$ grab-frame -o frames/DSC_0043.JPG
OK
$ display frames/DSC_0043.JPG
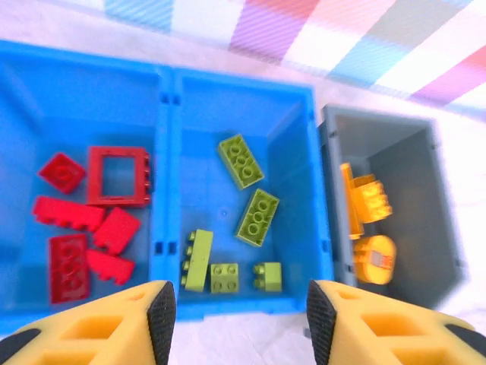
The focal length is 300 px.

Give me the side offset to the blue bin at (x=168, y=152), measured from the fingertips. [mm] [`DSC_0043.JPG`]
Maybe 62mm to the left.

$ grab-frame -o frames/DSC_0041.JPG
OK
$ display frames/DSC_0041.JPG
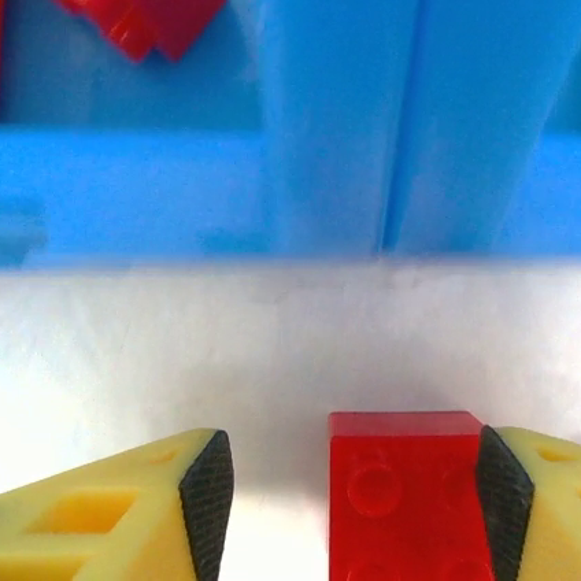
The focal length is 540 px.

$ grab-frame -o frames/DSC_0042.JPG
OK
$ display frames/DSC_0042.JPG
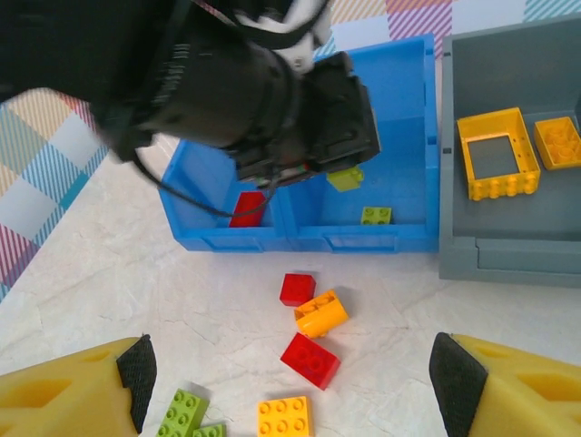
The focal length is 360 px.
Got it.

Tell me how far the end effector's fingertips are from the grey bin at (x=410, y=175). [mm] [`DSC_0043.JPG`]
About 362mm straight-line.

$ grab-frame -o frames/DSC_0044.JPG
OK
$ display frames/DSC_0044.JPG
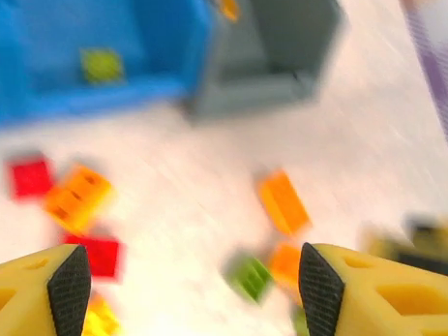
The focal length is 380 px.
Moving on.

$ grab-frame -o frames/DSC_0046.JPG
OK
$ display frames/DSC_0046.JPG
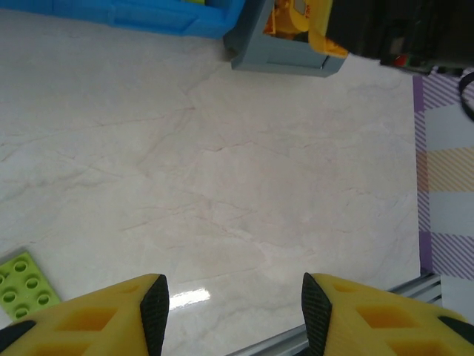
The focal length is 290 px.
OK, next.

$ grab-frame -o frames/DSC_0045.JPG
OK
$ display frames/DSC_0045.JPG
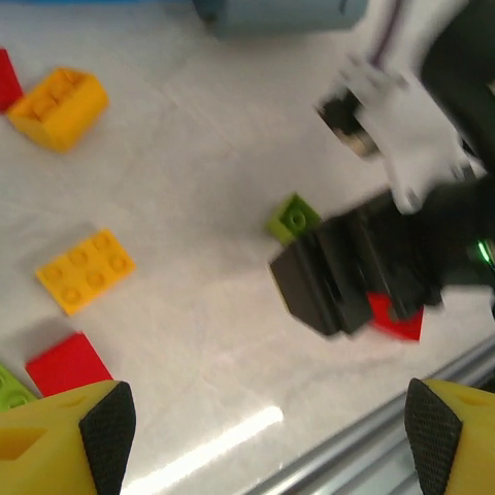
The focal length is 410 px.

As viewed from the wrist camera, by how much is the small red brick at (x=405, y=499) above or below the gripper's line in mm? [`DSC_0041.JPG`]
It's 9mm down.

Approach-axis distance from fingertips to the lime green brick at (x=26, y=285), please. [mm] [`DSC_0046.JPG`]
97mm more.

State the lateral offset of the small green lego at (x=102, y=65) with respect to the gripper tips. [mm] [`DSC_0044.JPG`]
Looks like 81mm to the left.

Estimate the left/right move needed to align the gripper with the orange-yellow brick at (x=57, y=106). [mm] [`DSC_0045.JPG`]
Just about 123mm to the left.

